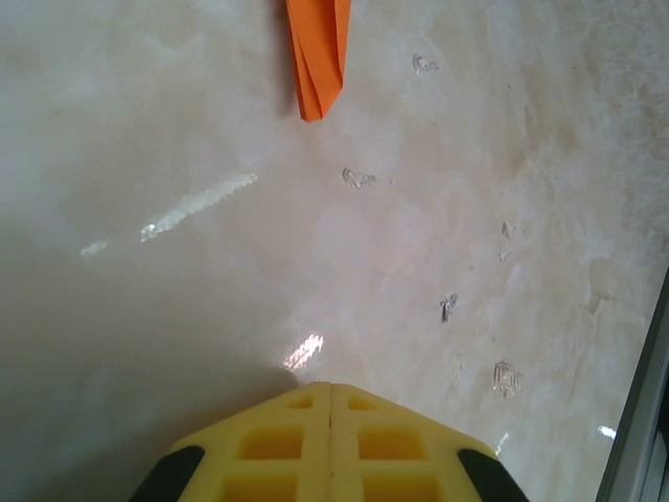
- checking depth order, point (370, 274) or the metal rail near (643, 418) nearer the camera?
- Point (370, 274).
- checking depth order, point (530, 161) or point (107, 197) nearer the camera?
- Point (107, 197).
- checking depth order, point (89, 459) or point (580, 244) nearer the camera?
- Point (89, 459).
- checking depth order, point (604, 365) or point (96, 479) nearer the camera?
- Point (96, 479).
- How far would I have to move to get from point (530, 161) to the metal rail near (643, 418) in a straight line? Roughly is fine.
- Approx. 20 cm.
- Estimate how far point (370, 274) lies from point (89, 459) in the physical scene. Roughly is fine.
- Approx. 7 cm.
